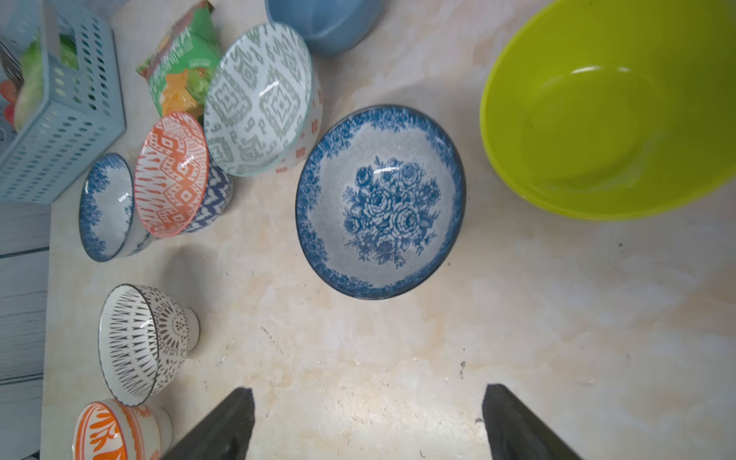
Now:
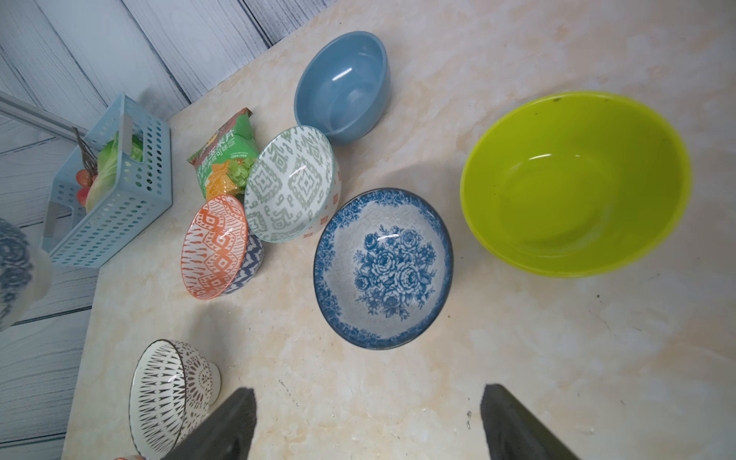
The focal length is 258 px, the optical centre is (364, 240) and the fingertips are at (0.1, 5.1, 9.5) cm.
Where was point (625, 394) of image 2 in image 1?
[633, 348]
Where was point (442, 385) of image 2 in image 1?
[436, 335]
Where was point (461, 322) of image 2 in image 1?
[462, 270]
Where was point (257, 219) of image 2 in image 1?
[220, 146]
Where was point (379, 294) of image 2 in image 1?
[372, 238]
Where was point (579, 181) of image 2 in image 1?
[625, 104]
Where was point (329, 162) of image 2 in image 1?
[308, 79]
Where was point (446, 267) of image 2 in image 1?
[455, 206]
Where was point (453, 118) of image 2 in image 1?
[471, 20]
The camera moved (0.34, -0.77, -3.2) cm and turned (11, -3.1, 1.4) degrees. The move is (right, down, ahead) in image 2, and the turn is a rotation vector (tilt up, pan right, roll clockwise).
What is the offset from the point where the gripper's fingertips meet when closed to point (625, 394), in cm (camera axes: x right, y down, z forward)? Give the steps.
In image 1: (633, 348)
Lens distortion: small
With the camera's turn undone = (633, 348) rotated by (-11, 3.1, -1.4) degrees = (701, 414)
Disparity in x = 701 - 625 = 76 px
Pixels from centre = 701 - 364 = 337 px
Depth = (focal length * move right - pixels from centre * move ahead) / disparity = (258 * 0.34 - 337 * (-3.2)) / 76 = (87.72 - (-1078.4)) / 76 = 1166.12 / 76 = 15.3 cm
Right of the camera: about 15.6 cm
Down from the camera: about 8.5 cm
Offset = (right, down, depth) - fingertips = (15.6, 8.5, 15.3) - (0.1, 5.1, 9.5) = (15.5, 3.4, 5.8) cm
Between the fingers? no
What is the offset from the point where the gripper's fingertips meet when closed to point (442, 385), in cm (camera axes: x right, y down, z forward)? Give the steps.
In image 1: (436, 335)
Lens distortion: small
With the camera's turn undone = (436, 335) rotated by (-11, 3.1, -1.4) degrees = (462, 397)
Disparity in x = 462 - 442 = 20 px
Pixels from centre = 462 - 364 = 98 px
Depth = (focal length * move right - pixels from centre * move ahead) / disparity = (258 * 0.34 - 98 * (-3.2)) / 20 = (87.72 - (-313.6)) / 20 = 401.32 / 20 = 20.1 cm
Right of the camera: about 6.1 cm
Down from the camera: about 10.5 cm
Offset = (right, down, depth) - fingertips = (6.1, 10.5, 20.1) - (0.1, 5.1, 9.5) = (6.0, 5.4, 10.6) cm
Between the fingers? no
